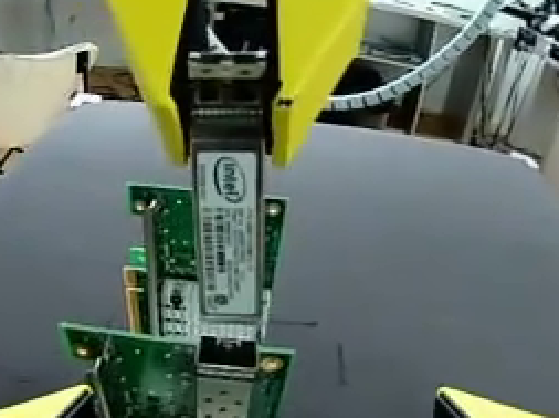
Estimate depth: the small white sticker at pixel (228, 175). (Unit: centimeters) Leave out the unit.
10.9

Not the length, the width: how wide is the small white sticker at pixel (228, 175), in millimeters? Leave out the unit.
15

